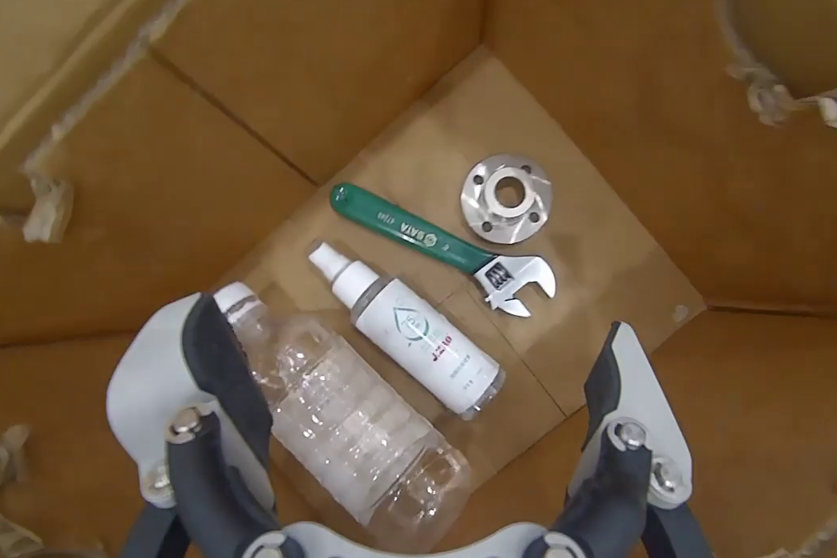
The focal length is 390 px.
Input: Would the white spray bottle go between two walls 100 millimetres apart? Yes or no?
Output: Yes
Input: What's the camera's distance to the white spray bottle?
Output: 221 millimetres
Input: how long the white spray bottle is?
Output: 143 millimetres
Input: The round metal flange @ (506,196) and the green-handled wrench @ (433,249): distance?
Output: 59 millimetres
